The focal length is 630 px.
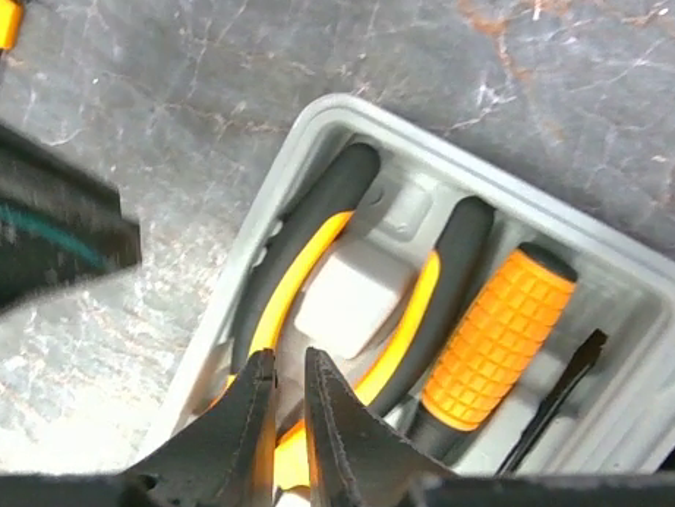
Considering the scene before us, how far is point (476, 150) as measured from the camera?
0.636 ft

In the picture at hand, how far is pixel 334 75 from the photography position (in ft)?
0.66

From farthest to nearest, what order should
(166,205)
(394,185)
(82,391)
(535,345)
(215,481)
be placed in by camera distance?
(82,391), (166,205), (394,185), (535,345), (215,481)

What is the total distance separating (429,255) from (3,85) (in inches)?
6.87

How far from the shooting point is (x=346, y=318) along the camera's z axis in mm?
190

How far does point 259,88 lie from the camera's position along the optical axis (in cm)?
20.9

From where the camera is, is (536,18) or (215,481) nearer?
(215,481)

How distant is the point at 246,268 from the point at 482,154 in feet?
0.26

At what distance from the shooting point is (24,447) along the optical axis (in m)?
0.26

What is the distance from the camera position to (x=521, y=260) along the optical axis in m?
0.17

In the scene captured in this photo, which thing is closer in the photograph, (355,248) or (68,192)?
(68,192)

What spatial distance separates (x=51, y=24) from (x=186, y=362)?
133mm

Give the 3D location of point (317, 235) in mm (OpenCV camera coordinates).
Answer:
(-6, -5, 183)

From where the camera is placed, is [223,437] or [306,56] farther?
[306,56]

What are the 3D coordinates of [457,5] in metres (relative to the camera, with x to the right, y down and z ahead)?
(0.035, -0.072, 0.191)

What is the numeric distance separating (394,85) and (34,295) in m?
0.12

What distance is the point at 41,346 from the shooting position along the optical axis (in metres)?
0.25

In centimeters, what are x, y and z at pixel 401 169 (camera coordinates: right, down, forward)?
(2.0, -2.6, 19.9)

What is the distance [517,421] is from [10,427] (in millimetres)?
207

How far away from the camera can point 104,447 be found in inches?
9.68

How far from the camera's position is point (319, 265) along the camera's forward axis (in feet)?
0.62

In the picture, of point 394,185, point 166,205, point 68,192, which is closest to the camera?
point 68,192

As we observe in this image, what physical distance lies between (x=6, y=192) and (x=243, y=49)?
0.351ft
